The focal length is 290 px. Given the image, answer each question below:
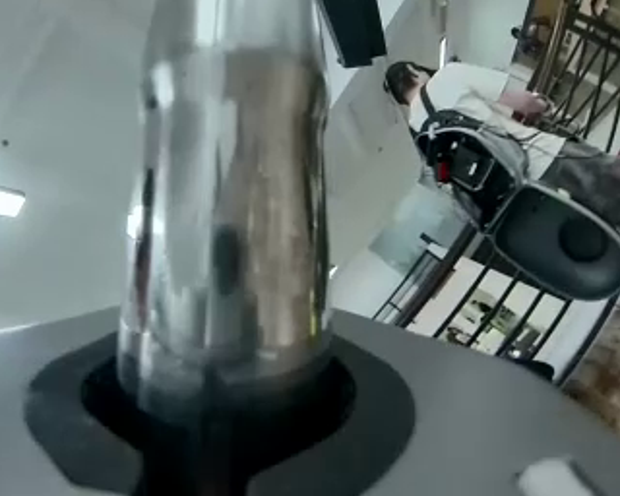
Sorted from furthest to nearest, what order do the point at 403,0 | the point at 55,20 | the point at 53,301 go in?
the point at 53,301 → the point at 403,0 → the point at 55,20

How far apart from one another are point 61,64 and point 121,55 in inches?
20.19

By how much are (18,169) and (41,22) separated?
3.915ft

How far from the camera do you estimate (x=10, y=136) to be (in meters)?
1.34

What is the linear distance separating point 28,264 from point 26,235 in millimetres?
361

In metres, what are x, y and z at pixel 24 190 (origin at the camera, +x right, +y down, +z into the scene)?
(-2.285, -0.301, 1.655)

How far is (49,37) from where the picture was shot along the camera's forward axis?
115.2cm

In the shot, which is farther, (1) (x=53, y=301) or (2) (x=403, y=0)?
(1) (x=53, y=301)

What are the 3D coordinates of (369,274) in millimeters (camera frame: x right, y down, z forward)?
(1125, 512, 5945)

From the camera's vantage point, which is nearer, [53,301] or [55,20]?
[55,20]

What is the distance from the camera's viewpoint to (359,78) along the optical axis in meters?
1.96

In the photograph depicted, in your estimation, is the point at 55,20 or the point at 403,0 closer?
the point at 55,20

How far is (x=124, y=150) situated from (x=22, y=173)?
94.5cm

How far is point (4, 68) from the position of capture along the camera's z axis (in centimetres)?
103.9

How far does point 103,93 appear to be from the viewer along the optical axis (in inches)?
68.91

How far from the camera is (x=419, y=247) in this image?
5645mm

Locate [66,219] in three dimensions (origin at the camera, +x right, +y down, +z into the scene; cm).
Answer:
(-221.2, -12.0, 214.6)

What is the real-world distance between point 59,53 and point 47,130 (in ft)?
2.09

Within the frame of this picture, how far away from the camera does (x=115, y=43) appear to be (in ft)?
5.14

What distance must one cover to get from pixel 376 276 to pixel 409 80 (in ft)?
16.19

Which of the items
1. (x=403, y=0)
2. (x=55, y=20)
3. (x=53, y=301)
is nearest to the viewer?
(x=55, y=20)

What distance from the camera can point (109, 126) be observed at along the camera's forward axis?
1963 millimetres

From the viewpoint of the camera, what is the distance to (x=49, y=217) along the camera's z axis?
6.533 ft
